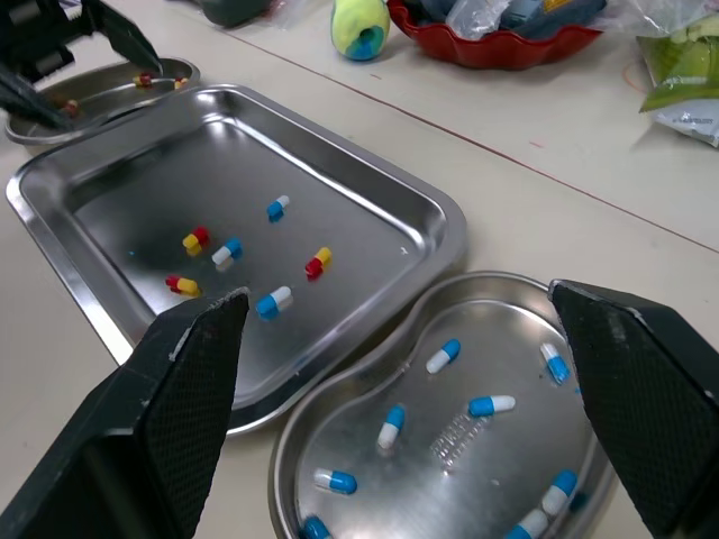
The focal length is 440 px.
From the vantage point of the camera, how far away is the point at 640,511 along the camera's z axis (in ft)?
0.239

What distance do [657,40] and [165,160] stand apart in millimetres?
423

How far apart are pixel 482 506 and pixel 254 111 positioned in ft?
1.150

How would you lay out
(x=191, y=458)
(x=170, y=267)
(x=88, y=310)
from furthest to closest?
1. (x=170, y=267)
2. (x=88, y=310)
3. (x=191, y=458)

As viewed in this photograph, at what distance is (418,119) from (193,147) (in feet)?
0.654

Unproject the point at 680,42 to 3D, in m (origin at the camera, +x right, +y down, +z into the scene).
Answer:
(0.244, -0.176, 0.329)

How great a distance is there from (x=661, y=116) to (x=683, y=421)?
34.5 cm

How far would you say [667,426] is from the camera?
65 millimetres

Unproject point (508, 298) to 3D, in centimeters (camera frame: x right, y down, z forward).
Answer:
(8.1, 1.5, 24.1)

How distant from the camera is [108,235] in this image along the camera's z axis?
1.016 feet

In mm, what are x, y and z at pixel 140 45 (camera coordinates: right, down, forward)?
(-192, -197, 376)

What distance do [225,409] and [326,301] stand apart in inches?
6.98

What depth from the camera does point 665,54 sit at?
34.5 cm

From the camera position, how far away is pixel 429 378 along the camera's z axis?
220 mm

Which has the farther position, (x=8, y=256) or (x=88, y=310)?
(x=8, y=256)

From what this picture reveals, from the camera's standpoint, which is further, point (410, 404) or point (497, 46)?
point (497, 46)

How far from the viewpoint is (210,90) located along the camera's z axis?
15.82 inches

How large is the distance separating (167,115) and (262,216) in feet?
0.529

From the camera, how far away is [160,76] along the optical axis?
46.6cm

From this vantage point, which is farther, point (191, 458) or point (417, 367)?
point (417, 367)

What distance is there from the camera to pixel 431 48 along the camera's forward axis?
1.438ft

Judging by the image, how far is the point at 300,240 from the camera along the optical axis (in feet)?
0.976

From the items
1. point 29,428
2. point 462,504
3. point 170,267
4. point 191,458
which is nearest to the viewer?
point 191,458
